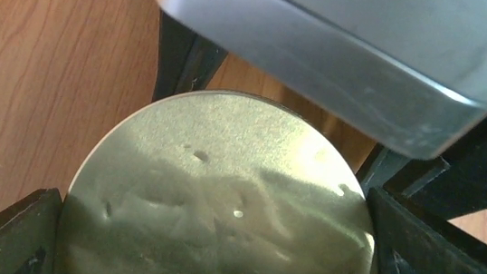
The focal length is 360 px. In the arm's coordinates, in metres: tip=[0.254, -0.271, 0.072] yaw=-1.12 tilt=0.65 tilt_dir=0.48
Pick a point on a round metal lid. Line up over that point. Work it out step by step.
Round metal lid: at (213, 196)
Spot straight below the gripper: (213, 212)
Offset right in the image ≈ 0.000 m
Offset up in the image ≈ 0.005 m
Image right, in the arm's axes = (cos(yaw), sin(yaw)) = (cos(-1.12), sin(-1.12)) = (0.436, -0.900)
Image up, in the arm's axes = (-sin(yaw), cos(yaw)) = (0.900, 0.436)
Move = offset right · image right + offset up · image up = 0.000 · (0.436, -0.900) + 0.005 · (0.900, 0.436) = (0.005, 0.002) m
Target = tip + move = (0.254, -0.271) + (0.005, 0.002) = (0.259, -0.269) m
Distance to move = √(0.005² + 0.002²) = 0.005 m
Lined up before moving (within 0.02 m)? 0.005 < 0.02, so yes
